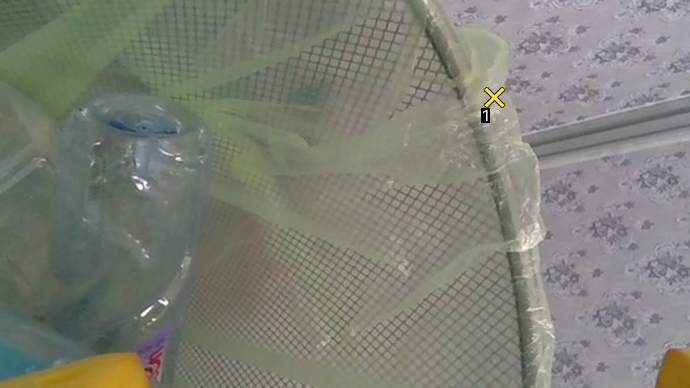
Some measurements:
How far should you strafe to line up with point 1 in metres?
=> 0.029 right
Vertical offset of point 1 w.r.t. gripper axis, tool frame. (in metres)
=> 0.030 up
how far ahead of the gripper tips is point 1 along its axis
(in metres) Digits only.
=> 0.081
